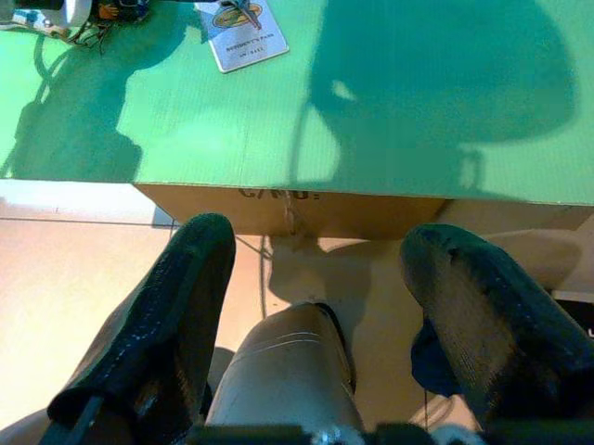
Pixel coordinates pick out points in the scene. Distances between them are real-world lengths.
Work out how far the spot at pixel (x=154, y=25) is from the spot at pixel (x=92, y=66). Answer: 2.3 inches
Work out how far the spot at pixel (x=264, y=51) is from the spot at pixel (x=270, y=188). Answer: 4.2 inches
Work out how far the spot at pixel (x=544, y=23) is from the spot at pixel (x=406, y=78). Answer: 4.4 inches
What's the front-to-back distance from the spot at pixel (x=270, y=188) to the spot at pixel (x=92, y=66), relative to the camera? Answer: 1.7 inches
Check whether the distance from the camera to the spot at pixel (x=406, y=78) is below 20 inches. (Y/N) Answer: Y
Camera distance of the spot at pixel (x=544, y=23)? Answer: 10.6 inches
the spot at pixel (x=432, y=77) further than 5 inches from cam
(Y/N) Answer: Y
What depth does the camera see the spot at pixel (x=264, y=51) at? Answer: 10.8 inches
